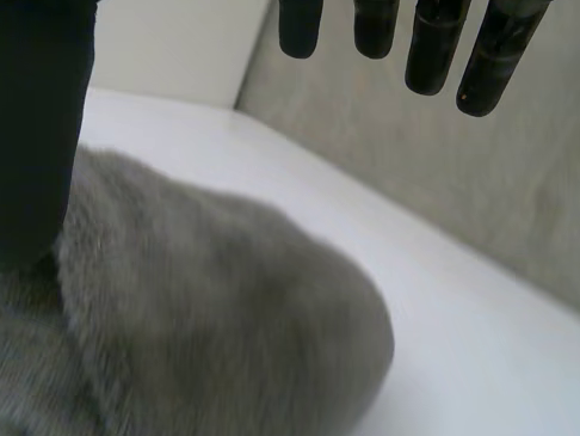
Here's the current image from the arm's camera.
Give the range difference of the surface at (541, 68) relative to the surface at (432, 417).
0.232 m

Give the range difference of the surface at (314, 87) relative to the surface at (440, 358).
0.388 m

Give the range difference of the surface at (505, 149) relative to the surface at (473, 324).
0.122 m

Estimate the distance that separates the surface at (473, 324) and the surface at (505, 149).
0.261 m

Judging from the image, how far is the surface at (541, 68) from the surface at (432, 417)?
0.476 m

